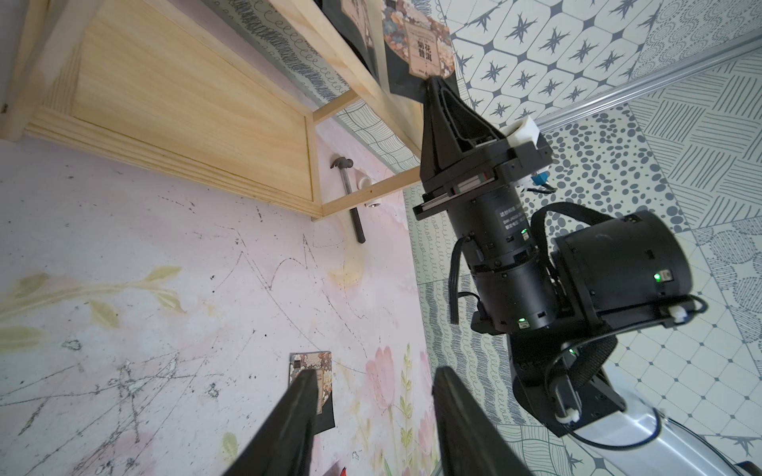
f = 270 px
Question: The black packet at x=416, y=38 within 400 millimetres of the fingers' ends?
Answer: Yes.

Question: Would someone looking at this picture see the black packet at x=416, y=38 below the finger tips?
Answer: No.

